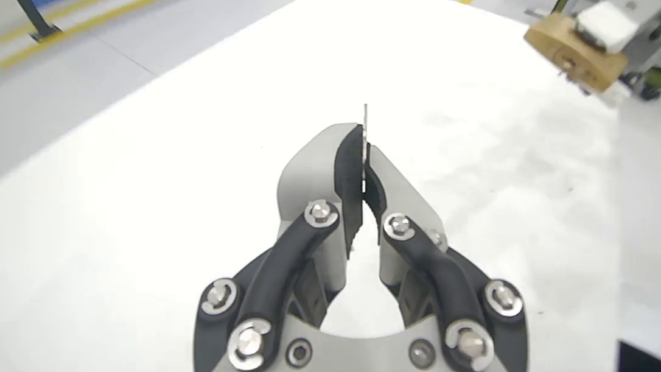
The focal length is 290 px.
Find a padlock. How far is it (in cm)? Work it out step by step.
Pixel: (575, 50)
Endpoints: (535, 23), (615, 81)
Size in pixels = sqrt((615 - 535)^2 + (81 - 23)^2) = 99 px
Actual size: about 4.5 cm
Distance from the camera = focal length * actual size / size in pixels = 290 * 4.5 / 99 = 13.2 cm
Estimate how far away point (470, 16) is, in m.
0.58
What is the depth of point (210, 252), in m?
0.25
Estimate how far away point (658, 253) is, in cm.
98.4
